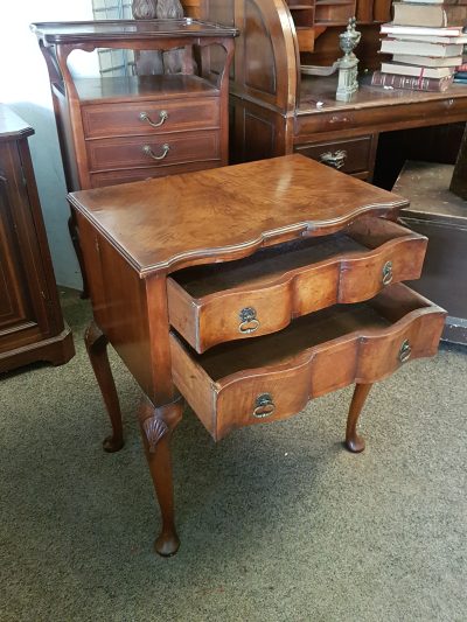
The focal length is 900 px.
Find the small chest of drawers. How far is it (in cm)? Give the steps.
Pixel: (249, 298)
Edges: (88, 333), (420, 263)
Apparent size = √((420 − 88)² + (333 − 263)²) = 339 px
Actual size ≈ 80.3 cm
Distance from the camera = focal length × actual size ÷ apparent size = 900 × 80.3 ÷ 339 = 213.2 cm
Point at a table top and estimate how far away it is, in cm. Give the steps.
Pixel: (228, 210)
Edges: (92, 224), (403, 198)
Apparent size = √((403 − 92)² + (224 − 198)²) = 312 px
Actual size ≈ 74.7 cm
Distance from the camera = focal length × actual size ÷ apparent size = 900 × 74.7 ÷ 312 = 215.5 cm
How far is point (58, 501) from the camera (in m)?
2.495
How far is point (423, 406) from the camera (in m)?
2.856
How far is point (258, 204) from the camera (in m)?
2.190
